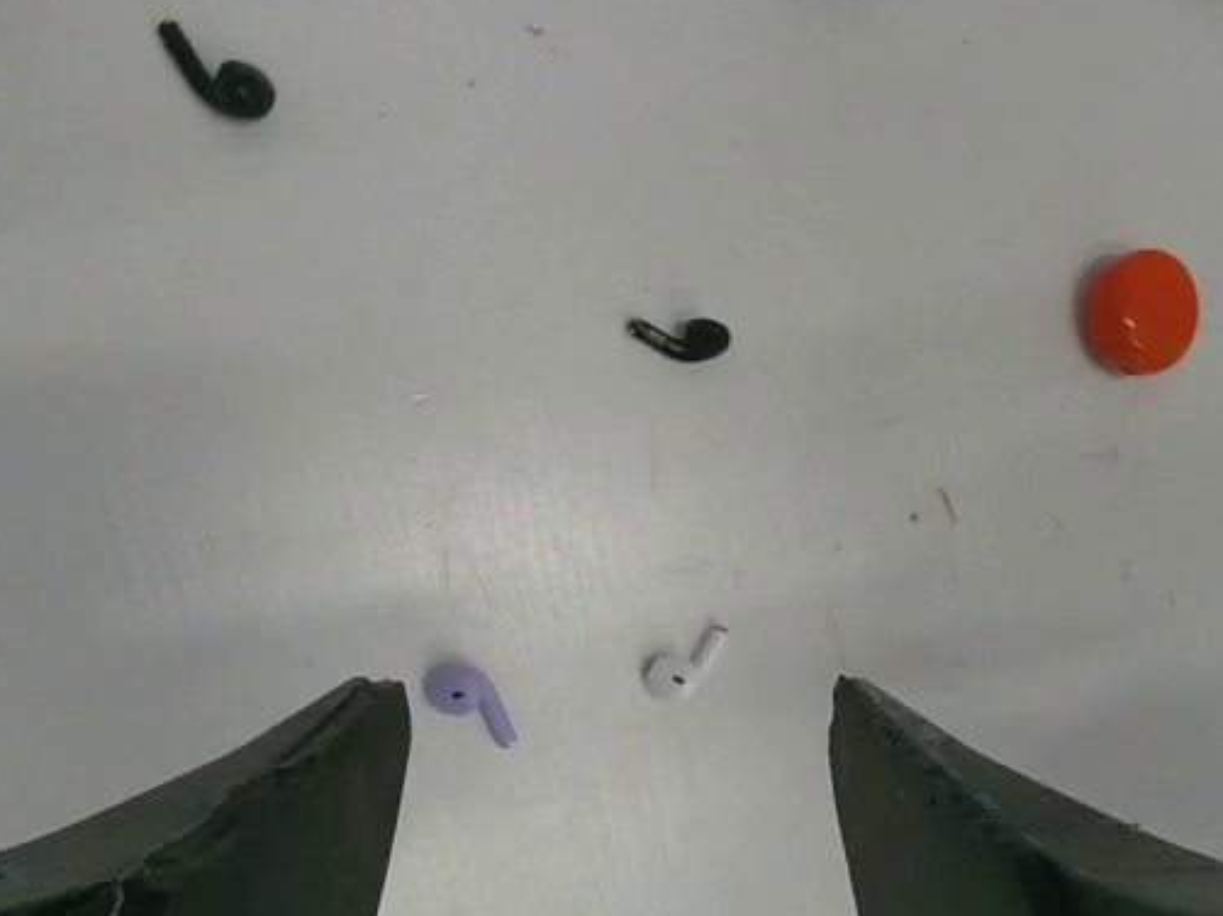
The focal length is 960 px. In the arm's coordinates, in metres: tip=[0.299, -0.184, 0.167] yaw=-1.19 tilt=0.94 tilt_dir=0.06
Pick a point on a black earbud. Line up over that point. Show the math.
Black earbud: at (239, 93)
Going straight down, the gripper lands at: (419, 638)
Error right in the image ≈ -0.052 m
Error up in the image ≈ 0.148 m
Image right, in the arm's axes = (cos(yaw), sin(yaw)) = (cos(-1.19), sin(-1.19)) = (0.372, -0.928)
Image up, in the arm's axes = (-sin(yaw), cos(yaw)) = (0.928, 0.372)
Move = error right × image right + error up × image up = -0.052 × (0.372, -0.928) + 0.148 × (0.928, 0.372) = (0.118, 0.103) m
New position = tip + move = (0.299, -0.184) + (0.118, 0.103) = (0.417, -0.081) m
Length of the move = √(0.118² + 0.103²) = 0.157 m
Already lined up (within 0.02 m)? 0.157 ≥ 0.02, so no
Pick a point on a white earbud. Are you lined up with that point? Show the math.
White earbud: at (673, 678)
Going straight down, the gripper lands at: (419, 638)
Error right in the image ≈ 0.083 m
Error up in the image ≈ -0.015 m
Image right, in the arm's axes = (cos(yaw), sin(yaw)) = (cos(-1.19), sin(-1.19)) = (0.372, -0.928)
Image up, in the arm's axes = (-sin(yaw), cos(yaw)) = (0.928, 0.372)
Move = error right × image right + error up × image up = 0.083 × (0.372, -0.928) + (-0.015) × (0.928, 0.372) = (0.017, -0.083) m
New position = tip + move = (0.299, -0.184) + (0.017, -0.083) = (0.316, -0.267) m
Length of the move = √(0.017² + (-0.083)²) = 0.085 m
Lined up (within 0.02 m)? 0.085 ≥ 0.02, so no
